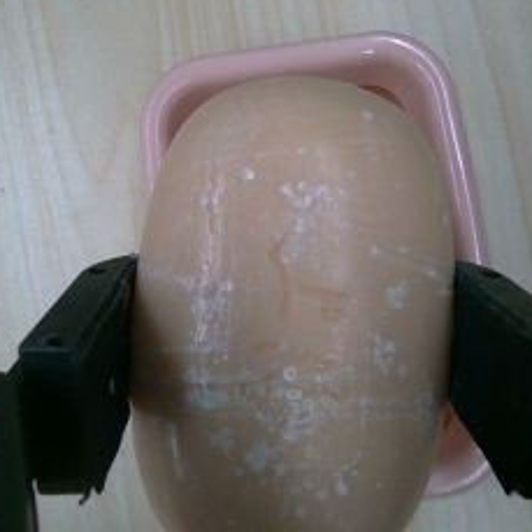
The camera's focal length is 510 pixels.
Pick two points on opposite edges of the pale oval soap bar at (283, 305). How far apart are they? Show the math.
True size ≈ 5.1 cm
Edges: (138, 299), (449, 313)
Size in pixels = √((449 − 138)² + (313 − 299)²) = 311 px
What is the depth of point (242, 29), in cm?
17.2
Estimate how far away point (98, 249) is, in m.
0.168
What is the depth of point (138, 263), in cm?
8.8
